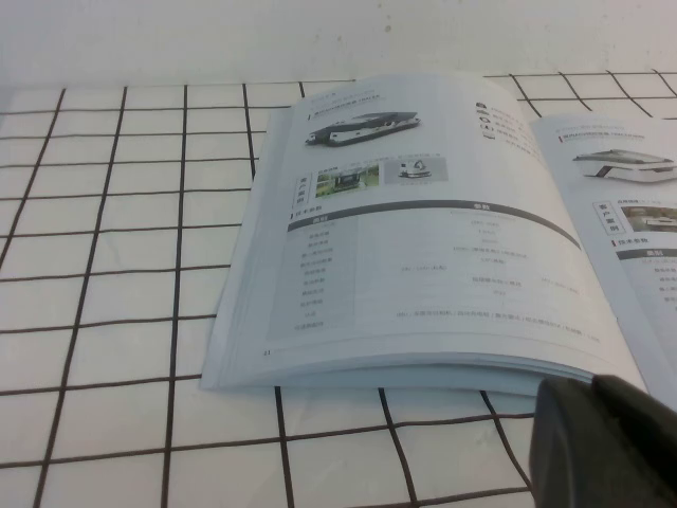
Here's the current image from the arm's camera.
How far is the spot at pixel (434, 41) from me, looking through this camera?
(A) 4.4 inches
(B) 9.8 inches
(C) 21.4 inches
C
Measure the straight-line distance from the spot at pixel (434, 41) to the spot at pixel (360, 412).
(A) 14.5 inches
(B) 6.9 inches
A
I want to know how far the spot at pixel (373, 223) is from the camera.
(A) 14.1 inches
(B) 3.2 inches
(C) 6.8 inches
A
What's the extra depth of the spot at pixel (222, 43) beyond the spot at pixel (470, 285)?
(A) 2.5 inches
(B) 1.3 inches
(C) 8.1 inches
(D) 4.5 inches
C
